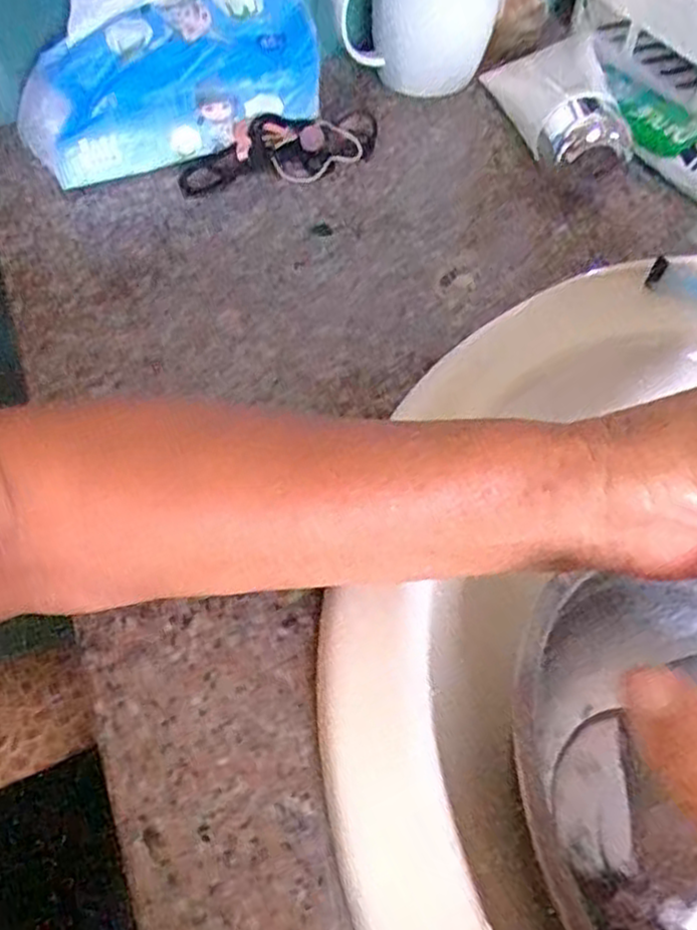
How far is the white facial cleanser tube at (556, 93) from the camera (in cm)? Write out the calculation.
Edges: (570, 35), (626, 161)
Actual span ≈ 8.9 cm
Span in pixels = sqrt((626 - 570)^2 + (161 - 35)^2) = 138 px
Focal length ≈ 760 px
Distance from the camera = focal length * actual span / span in pixels = 760 * 8.9 / 138 = 49.0 cm
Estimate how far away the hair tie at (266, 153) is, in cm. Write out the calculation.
Edges: (179, 172), (375, 148)
Actual span ≈ 13.2 cm
Span in pixels = sqrt((375 - 179)^2 + (172 - 148)^2) = 197 px
Distance from the camera = focal length * actual span / span in pixels = 760 * 13.2 / 197 = 50.9 cm
